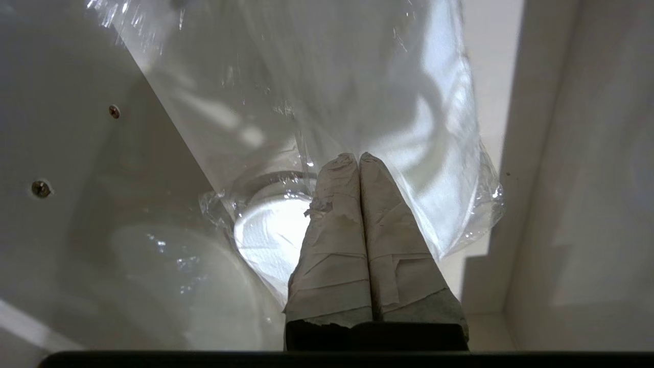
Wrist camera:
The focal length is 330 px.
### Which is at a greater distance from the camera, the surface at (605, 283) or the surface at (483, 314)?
It's the surface at (483, 314).

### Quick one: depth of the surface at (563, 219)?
About 25.7 centimeters.

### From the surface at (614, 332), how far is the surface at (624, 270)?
Just about 5.2 centimeters.

